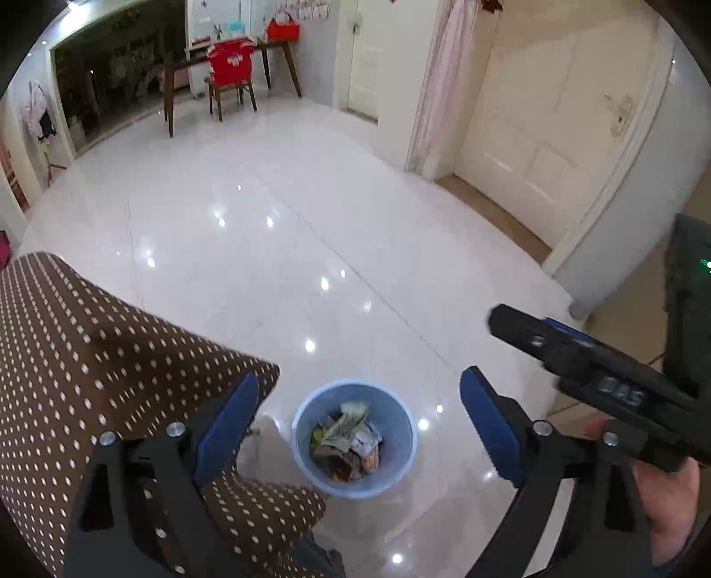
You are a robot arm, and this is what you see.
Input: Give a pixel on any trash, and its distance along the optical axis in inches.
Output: x=349, y=445, 23.8 in
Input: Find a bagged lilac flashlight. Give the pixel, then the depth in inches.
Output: This photo doesn't show any bagged lilac flashlight.
